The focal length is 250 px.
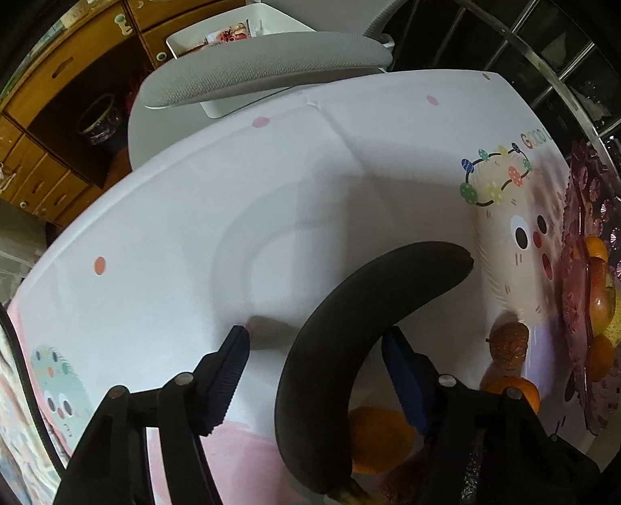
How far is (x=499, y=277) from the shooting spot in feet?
0.46

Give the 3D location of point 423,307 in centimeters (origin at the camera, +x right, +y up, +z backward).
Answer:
(6.6, -3.1, -13.2)

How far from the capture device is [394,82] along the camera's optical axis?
0.17 metres

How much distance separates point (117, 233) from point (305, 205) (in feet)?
0.42

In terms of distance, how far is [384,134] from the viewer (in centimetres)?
15.6

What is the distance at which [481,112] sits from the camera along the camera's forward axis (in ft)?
0.58

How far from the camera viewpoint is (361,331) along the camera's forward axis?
9.9 cm

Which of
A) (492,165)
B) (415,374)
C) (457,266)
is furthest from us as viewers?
(492,165)

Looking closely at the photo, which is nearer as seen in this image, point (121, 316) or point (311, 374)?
point (311, 374)

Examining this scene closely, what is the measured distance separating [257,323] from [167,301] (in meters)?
0.06

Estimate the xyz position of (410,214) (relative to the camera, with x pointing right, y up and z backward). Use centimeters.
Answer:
(6.1, 2.4, -14.4)

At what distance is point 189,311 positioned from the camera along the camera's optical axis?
0.407ft

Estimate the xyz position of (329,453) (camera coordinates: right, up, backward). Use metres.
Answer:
(0.007, -0.079, -0.075)

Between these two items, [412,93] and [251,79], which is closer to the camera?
[251,79]

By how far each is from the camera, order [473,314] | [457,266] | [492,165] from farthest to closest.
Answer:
[492,165]
[473,314]
[457,266]

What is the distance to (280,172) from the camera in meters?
0.14

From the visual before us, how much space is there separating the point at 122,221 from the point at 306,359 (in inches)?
5.78

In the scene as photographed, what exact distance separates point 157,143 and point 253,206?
0.39m

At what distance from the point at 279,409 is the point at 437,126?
0.713ft

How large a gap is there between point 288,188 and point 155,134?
1.371ft

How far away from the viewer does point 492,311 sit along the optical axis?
13.3 cm

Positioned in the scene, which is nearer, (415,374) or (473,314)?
(415,374)

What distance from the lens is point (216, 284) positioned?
0.13 metres
